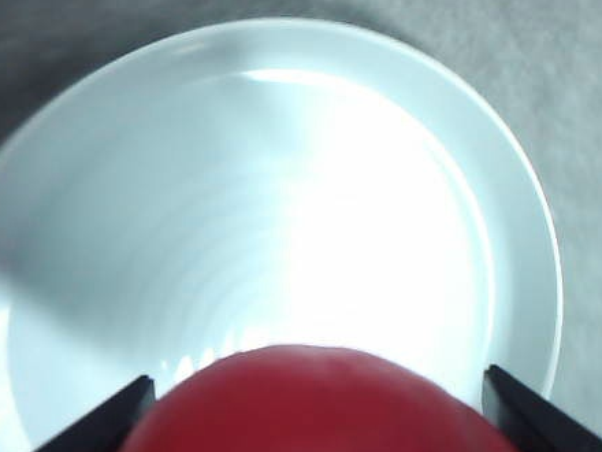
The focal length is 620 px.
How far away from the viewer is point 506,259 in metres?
0.208

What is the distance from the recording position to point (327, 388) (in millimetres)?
79

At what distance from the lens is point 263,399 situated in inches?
3.07

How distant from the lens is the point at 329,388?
0.260 ft

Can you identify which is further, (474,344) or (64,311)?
(474,344)

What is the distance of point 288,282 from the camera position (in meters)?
0.195

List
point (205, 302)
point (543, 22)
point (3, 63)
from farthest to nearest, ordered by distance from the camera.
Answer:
point (543, 22) → point (205, 302) → point (3, 63)

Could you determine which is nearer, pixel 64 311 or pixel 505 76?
pixel 64 311

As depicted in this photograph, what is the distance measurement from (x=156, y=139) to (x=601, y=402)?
0.662ft

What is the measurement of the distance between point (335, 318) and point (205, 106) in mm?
79

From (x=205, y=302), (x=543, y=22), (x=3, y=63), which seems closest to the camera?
(x=3, y=63)

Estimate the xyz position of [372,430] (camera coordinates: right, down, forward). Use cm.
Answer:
(0.9, 2.4, 7.4)

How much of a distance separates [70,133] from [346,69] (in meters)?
0.077

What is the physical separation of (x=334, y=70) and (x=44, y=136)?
0.080 metres

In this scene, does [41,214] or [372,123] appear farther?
[372,123]

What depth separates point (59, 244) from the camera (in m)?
0.171

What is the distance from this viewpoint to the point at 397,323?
208 millimetres

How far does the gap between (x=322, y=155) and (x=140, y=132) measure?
54mm

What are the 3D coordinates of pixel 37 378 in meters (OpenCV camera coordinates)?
(-0.074, 0.043, 0.177)

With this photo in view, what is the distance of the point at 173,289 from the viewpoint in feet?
0.605

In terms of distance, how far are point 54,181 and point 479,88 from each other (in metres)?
0.134

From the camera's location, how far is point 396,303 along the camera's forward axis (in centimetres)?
20.7

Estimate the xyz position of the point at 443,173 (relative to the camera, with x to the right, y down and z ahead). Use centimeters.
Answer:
(4.6, -1.7, 20.0)
